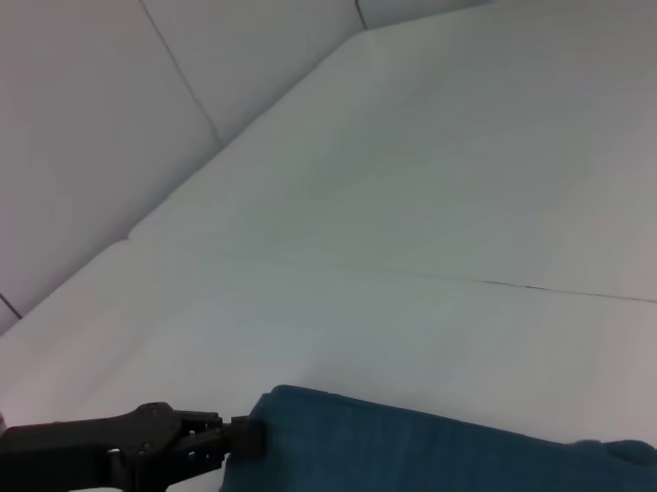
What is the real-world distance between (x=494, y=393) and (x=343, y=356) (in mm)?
122

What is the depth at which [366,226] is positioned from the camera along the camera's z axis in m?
0.599

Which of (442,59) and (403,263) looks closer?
(403,263)

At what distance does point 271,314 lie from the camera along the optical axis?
546mm

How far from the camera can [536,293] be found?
17.10 inches

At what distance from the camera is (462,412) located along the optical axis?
0.378 m

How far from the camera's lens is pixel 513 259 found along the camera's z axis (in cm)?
47.1

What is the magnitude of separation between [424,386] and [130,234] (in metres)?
0.545

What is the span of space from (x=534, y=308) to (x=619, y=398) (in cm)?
9.1

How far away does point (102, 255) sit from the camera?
0.812 m

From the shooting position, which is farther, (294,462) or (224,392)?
(224,392)

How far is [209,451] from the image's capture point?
13.30 inches

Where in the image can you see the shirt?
[431, 452]

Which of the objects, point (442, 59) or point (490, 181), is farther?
point (442, 59)

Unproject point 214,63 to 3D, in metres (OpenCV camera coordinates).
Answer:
(-0.180, -0.278, 0.936)

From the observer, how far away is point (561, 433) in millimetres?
342

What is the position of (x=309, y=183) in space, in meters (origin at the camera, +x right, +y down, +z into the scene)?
(-0.029, -0.076, 0.725)

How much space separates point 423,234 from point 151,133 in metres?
0.495
